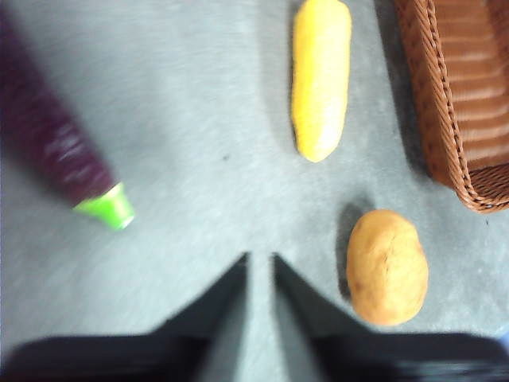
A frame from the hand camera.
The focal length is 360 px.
<question>Is the eggplant or the brown wicker basket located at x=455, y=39 nearer my end effector?</question>
<answer>The eggplant.</answer>
